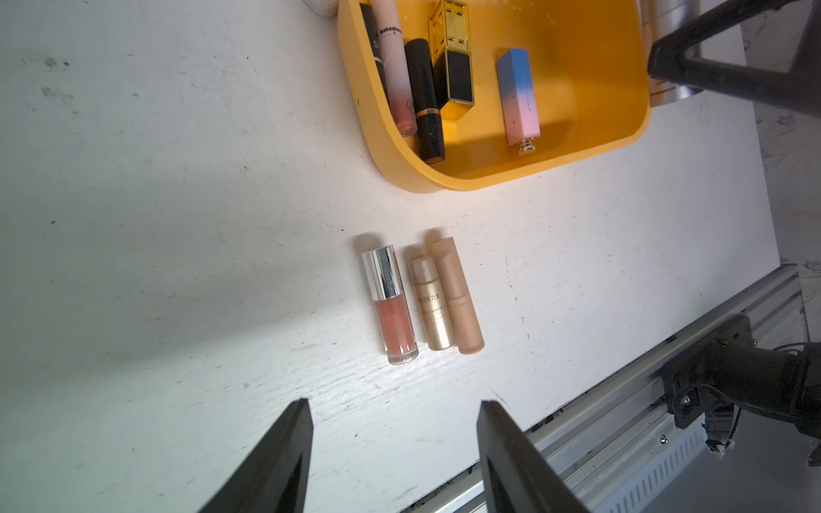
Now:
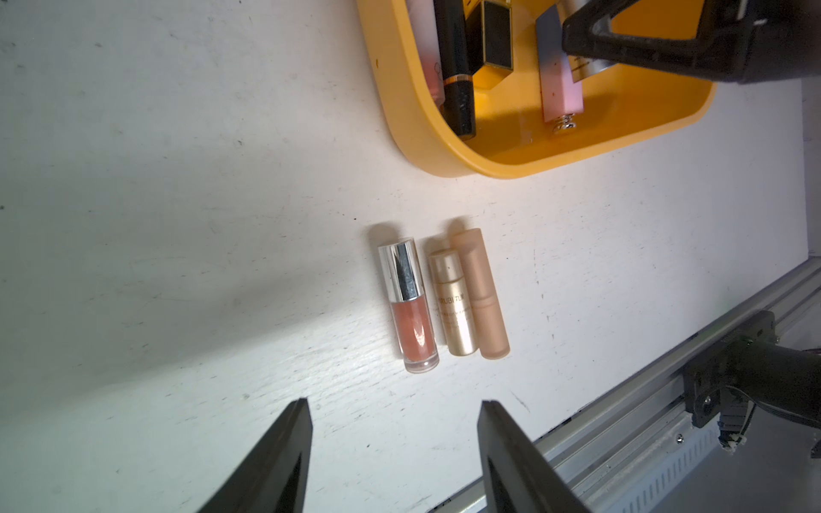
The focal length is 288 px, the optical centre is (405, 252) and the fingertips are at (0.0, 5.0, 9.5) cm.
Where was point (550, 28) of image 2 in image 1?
[507, 69]
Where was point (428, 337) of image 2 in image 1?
[407, 332]
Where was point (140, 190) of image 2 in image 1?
[162, 207]
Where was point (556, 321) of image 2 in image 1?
[531, 322]
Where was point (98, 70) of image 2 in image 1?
[134, 114]
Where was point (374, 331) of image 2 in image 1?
[360, 329]
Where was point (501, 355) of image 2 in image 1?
[476, 350]
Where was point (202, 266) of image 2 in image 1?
[211, 270]
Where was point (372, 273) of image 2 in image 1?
[357, 276]
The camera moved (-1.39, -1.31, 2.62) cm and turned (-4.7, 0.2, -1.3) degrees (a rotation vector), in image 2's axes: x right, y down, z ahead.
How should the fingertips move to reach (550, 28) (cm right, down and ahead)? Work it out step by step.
In image 1: (507, 69)
Lens distortion: small
Corrected for the turn = (507, 69) rotated by (4.7, -0.2, 1.3) degrees = (516, 37)
Shift in x = 516 - 550 = -34 px
Pixels from centre = 516 - 405 = 111 px
Depth = (focal length × move right - pixels from centre × move ahead) / shift = (288 × (-1.39) - 111 × 2.62) / (-34) = (-400.32 - 290.82) / (-34) = -691.14 / (-34) = 20.3 cm
Right of the camera ≈ 10.3 cm
Down from the camera ≈ -14.9 cm
Offset = (right, down, depth) - fingertips = (10.3, -14.9, 20.3) - (0.0, 5.0, 9.5) = (10.3, -19.9, 10.8) cm
Would closing now pinch that exact spot? no
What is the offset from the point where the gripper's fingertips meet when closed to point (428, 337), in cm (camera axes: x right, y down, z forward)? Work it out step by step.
In image 1: (407, 332)
Lens distortion: small
Corrected for the turn = (407, 332) rotated by (4.7, -0.2, 1.3) degrees = (404, 307)
Shift in y = 307 - 337 = -30 px
Pixels from centre = 307 - 252 = 55 px
Depth = (focal length × move down - pixels from centre × move ahead) / shift = (288 × (-1.31) - 55 × 2.62) / (-30) = (-377.28 - 144.1) / (-30) = -521.38 / (-30) = 17.4 cm
Right of the camera ≈ 1.4 cm
Down from the camera ≈ 4.8 cm
Offset = (right, down, depth) - fingertips = (1.4, 4.8, 17.4) - (0.0, 5.0, 9.5) = (1.4, -0.2, 7.9) cm
Would closing now pinch that exact spot? no
